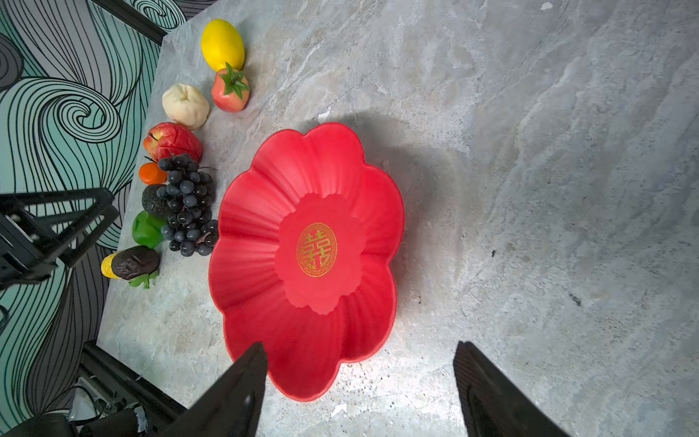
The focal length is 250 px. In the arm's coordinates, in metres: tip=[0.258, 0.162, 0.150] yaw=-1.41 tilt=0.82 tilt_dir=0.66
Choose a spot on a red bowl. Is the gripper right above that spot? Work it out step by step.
Red bowl: at (311, 216)
Going straight down, the gripper lands at: (431, 311)
Offset right in the picture ≈ -0.137 m
Offset up in the picture ≈ 0.096 m
Picture right, in the arm's axes = (cos(yaw), sin(yaw)) = (cos(-1.41), sin(-1.41)) = (0.160, -0.987)
Picture up, in the arm's axes = (-sin(yaw), cos(yaw)) = (0.987, 0.160)
Move = offset right × picture right + offset up × picture up = -0.137 × (0.160, -0.987) + 0.096 × (0.987, 0.160) = (0.073, 0.151) m
Goal = tip + move = (0.258, 0.162) + (0.073, 0.151) = (0.331, 0.313) m
Distance to move = √(0.073² + 0.151²) = 0.168 m
Lined up (within 0.02 m)? 0.168 ≥ 0.02, so no
